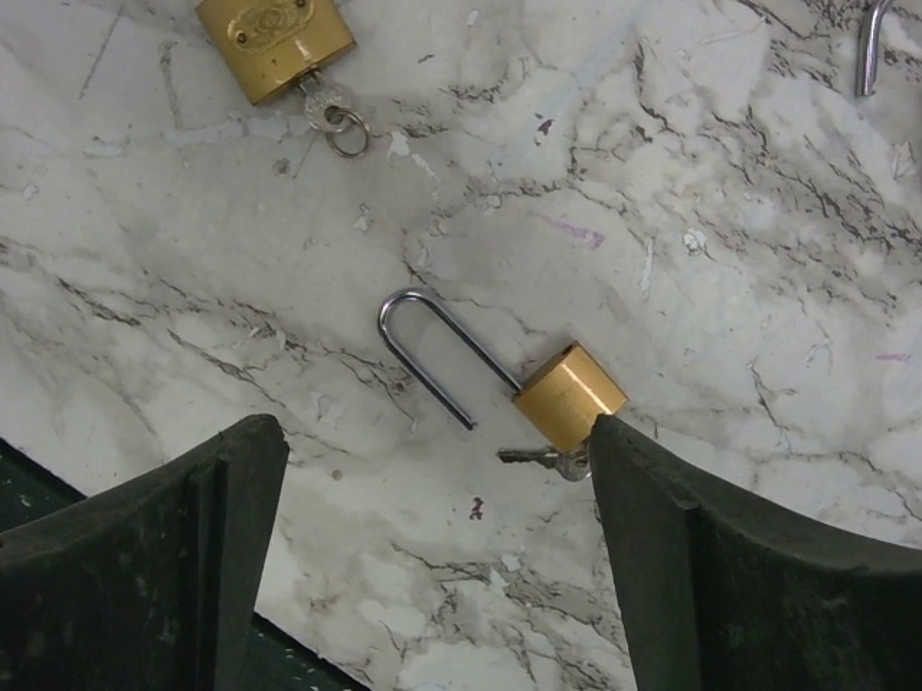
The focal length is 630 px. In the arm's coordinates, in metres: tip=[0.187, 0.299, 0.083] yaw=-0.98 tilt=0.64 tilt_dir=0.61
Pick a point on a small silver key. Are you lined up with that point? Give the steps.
Small silver key: at (568, 464)
Spot straight below the gripper: (446, 357)
Error right in the image: about 0.043 m
Error up in the image: about -0.040 m
Image right, in the arm's axes = (cos(yaw), sin(yaw)) = (cos(-0.98), sin(-0.98)) = (0.557, -0.830)
Image up, in the arm's axes = (-sin(yaw), cos(yaw)) = (0.830, 0.557)
Move = error right * image right + error up * image up = 0.043 * (0.557, -0.830) + (-0.040) * (0.830, 0.557) = (-0.009, -0.058) m
New position = tip + move = (0.187, 0.299) + (-0.009, -0.058) = (0.178, 0.241) m
Distance to move = sqrt((-0.009)^2 + (-0.058)^2) = 0.059 m
Lined up (within 0.02 m)? 0.059 >= 0.02, so no
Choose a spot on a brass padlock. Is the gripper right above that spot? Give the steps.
Brass padlock: at (280, 36)
Spot straight below the gripper: (446, 357)
Error right in the image: about -0.046 m
Error up in the image: about 0.101 m
Image right, in the arm's axes = (cos(yaw), sin(yaw)) = (cos(-0.98), sin(-0.98)) = (0.557, -0.830)
Image up, in the arm's axes = (-sin(yaw), cos(yaw)) = (0.830, 0.557)
Move = error right * image right + error up * image up = -0.046 * (0.557, -0.830) + 0.101 * (0.830, 0.557) = (0.058, 0.094) m
New position = tip + move = (0.187, 0.299) + (0.058, 0.094) = (0.245, 0.393) m
Distance to move = sqrt(0.058^2 + 0.094^2) = 0.110 m
Lined up (within 0.02 m)? 0.110 >= 0.02, so no
